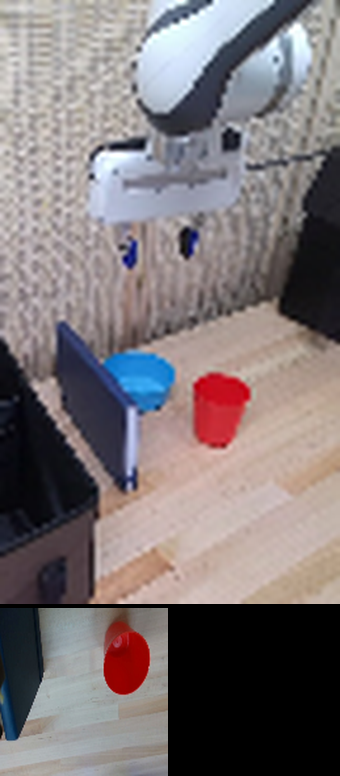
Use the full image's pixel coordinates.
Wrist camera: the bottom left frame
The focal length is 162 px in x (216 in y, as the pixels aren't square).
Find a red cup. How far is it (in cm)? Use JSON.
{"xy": [128, 662], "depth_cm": 33.7}
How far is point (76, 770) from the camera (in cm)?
46.9
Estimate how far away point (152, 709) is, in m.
0.404
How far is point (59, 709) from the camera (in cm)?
40.2
